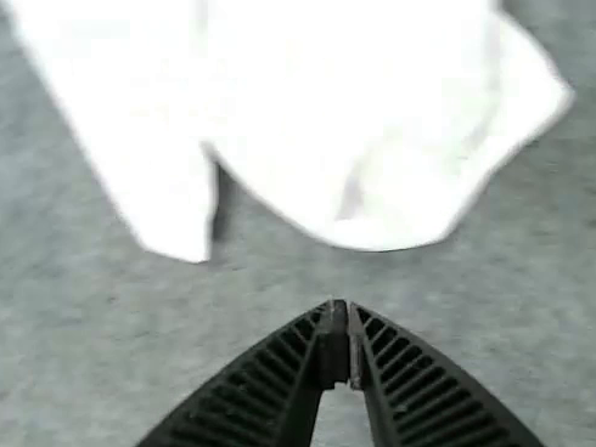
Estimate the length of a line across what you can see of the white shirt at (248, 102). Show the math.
Physical span ≈ 20.5 cm
Endpoints: (55, 102), (569, 102)
Span in pixels = 569 − 55 = 514 px
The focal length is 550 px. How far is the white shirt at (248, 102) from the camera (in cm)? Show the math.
Depth = focal length × physical span ÷ span in pixels = 550 × 20.5 ÷ 514 = 21.9 cm
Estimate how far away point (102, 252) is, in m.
0.240
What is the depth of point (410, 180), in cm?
22.7
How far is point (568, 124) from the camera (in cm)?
22.0
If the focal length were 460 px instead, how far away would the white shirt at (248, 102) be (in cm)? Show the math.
Depth = focal length × physical span ÷ span in pixels = 460 × 20.5 ÷ 514 = 18.3 cm
